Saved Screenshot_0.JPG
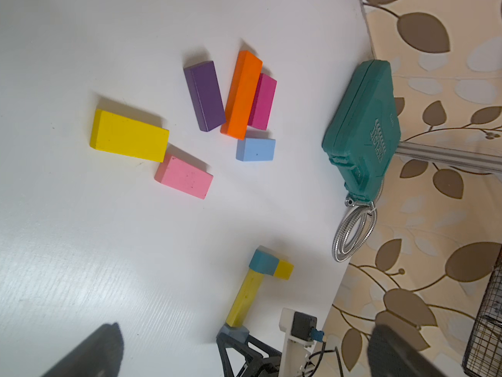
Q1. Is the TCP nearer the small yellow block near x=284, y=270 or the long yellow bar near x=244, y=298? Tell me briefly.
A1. It would be the long yellow bar.

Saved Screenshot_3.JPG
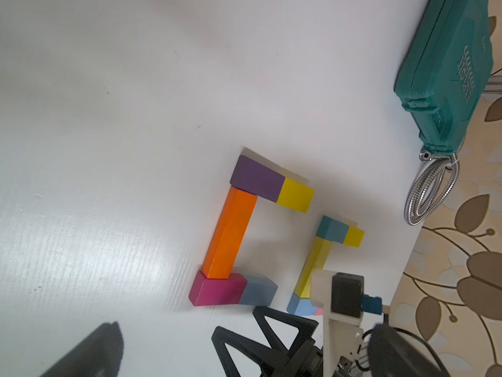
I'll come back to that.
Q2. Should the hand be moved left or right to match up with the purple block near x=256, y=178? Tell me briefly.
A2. It's right for the purple block near x=256, y=178.

